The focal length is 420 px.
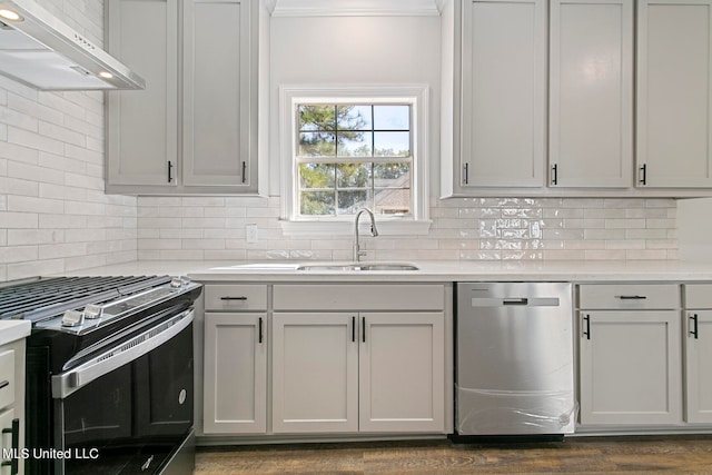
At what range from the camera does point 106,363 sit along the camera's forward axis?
3.98 feet

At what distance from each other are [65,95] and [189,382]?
4.96ft

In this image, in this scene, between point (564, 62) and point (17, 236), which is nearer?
point (17, 236)

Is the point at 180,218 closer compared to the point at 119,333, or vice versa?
the point at 119,333

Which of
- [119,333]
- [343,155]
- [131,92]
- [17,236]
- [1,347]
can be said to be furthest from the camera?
[343,155]

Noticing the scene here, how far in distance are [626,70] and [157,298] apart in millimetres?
2698

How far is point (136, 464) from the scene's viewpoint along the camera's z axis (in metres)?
1.40

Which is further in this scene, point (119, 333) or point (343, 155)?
point (343, 155)

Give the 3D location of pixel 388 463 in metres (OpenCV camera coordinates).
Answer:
(0.16, 1.09, 2.02)

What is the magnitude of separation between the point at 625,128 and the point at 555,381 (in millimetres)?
1476

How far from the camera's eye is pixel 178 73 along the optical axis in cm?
236

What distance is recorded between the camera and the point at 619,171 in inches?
94.4

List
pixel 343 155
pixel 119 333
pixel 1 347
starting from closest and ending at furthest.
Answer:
1. pixel 1 347
2. pixel 119 333
3. pixel 343 155

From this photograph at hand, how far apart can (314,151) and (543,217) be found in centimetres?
159

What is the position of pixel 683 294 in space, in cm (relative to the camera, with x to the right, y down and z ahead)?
(164, 28, 210)

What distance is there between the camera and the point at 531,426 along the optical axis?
81.4 inches

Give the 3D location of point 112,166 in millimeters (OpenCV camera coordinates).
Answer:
(-1365, -400, 2355)

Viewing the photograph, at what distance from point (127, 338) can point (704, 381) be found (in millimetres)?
2618

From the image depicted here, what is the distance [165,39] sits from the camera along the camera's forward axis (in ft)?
7.73

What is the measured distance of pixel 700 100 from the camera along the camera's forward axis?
2396 millimetres

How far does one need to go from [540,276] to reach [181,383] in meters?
1.71

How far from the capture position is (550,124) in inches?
94.0

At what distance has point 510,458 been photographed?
2049 millimetres
